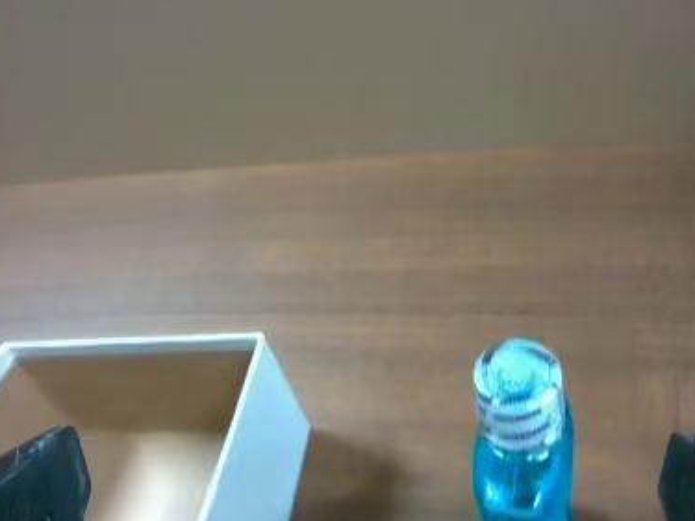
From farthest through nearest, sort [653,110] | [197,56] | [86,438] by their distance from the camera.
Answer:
[197,56] > [653,110] > [86,438]

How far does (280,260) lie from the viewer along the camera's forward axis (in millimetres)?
567

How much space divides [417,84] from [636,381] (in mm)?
342

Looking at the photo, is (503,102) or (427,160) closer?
(503,102)

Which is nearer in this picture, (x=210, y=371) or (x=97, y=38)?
(x=210, y=371)

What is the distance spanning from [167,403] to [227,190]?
0.311 m

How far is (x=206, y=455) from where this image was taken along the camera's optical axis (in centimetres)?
42.7

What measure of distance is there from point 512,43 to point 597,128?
12.6 centimetres

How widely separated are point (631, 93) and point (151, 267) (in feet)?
1.610

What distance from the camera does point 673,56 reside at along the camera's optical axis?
1.662 feet

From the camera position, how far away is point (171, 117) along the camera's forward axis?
0.676 metres

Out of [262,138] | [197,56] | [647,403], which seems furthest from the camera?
[262,138]

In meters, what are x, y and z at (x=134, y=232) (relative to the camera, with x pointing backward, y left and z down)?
(-0.661, 0.227, -0.031)

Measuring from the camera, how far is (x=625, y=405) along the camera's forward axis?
1.230 ft

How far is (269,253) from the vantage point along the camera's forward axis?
577mm

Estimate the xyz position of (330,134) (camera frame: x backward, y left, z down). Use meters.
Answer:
(-0.647, 0.017, -0.136)

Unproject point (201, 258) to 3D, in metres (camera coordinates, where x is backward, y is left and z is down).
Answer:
(-0.598, 0.141, -0.002)

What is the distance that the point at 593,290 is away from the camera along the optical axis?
0.449m

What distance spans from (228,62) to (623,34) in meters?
0.376

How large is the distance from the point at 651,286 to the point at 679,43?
0.226 m

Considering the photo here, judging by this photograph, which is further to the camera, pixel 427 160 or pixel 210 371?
pixel 427 160

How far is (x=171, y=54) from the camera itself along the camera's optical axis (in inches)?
24.24

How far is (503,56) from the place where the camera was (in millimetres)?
541
